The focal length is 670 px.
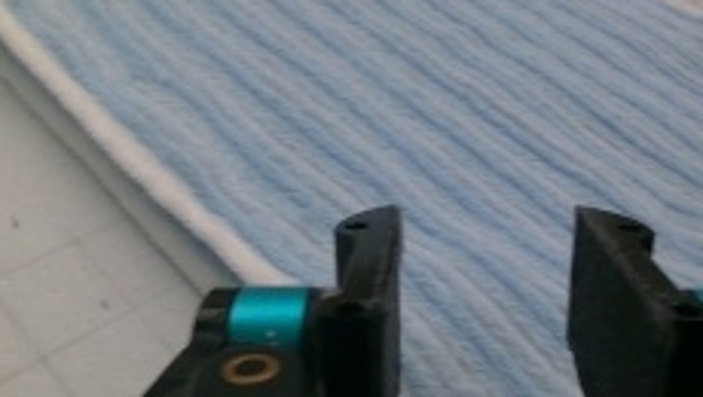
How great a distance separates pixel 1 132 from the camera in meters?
0.182

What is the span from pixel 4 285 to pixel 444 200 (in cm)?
11.2

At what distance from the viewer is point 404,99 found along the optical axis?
226 millimetres

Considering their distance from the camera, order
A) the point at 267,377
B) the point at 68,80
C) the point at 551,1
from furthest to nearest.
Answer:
the point at 551,1 > the point at 68,80 > the point at 267,377

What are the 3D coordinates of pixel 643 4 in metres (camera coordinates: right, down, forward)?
(0.145, -0.096, 0.319)

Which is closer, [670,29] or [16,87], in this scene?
[16,87]

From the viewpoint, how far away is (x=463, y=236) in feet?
0.602

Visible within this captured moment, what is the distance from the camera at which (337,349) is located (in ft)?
0.241

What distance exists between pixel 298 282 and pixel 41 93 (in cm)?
9.4

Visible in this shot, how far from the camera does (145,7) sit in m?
0.236

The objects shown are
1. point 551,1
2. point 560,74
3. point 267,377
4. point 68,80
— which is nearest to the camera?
point 267,377

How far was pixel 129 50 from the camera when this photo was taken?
21.7 centimetres

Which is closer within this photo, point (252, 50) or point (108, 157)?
point (108, 157)

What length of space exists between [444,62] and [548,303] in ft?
0.362

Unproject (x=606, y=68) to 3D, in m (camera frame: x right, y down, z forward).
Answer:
(0.105, -0.054, 0.266)

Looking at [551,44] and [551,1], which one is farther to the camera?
[551,1]

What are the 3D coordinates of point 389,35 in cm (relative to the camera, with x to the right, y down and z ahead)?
(1.5, -6.1, 25.2)

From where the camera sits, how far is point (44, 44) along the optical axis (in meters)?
0.209

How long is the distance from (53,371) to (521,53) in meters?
0.201

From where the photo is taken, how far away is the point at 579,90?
0.822 feet

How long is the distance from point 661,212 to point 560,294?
5.9 cm

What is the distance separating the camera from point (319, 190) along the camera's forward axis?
18.7 cm
